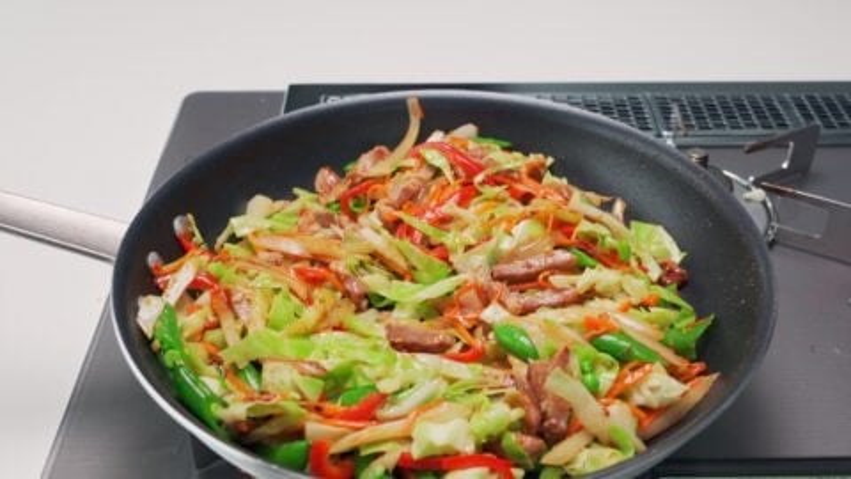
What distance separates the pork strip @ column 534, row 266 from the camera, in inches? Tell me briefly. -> The pork strip @ column 534, row 266 sits about 25.0 inches away.
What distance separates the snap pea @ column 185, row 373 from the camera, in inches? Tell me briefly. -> The snap pea @ column 185, row 373 sits about 22.3 inches away.
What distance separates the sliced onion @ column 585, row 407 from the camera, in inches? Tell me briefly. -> The sliced onion @ column 585, row 407 sits about 21.6 inches away.
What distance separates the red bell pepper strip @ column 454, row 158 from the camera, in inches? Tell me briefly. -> The red bell pepper strip @ column 454, row 158 sits about 27.3 inches away.
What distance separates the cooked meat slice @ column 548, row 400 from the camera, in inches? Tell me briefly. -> The cooked meat slice @ column 548, row 400 sits about 21.7 inches away.
